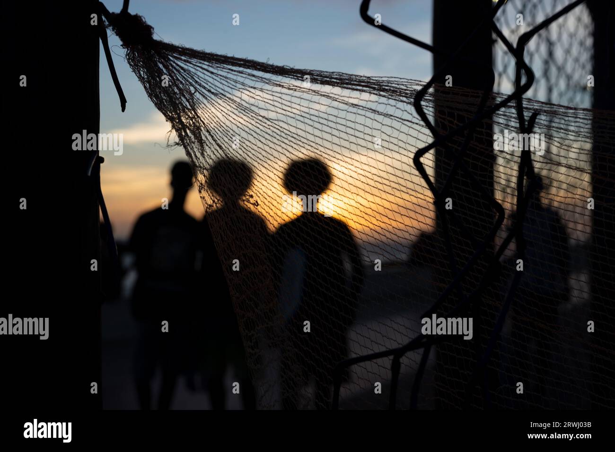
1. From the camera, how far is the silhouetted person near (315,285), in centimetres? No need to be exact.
491 centimetres
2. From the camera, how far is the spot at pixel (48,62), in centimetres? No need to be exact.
367 centimetres
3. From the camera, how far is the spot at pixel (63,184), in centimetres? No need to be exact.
366 centimetres
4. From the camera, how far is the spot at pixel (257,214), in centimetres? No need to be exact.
473 centimetres
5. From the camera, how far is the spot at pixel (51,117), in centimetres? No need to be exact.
365 centimetres
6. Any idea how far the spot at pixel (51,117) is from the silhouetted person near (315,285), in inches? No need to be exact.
76 inches
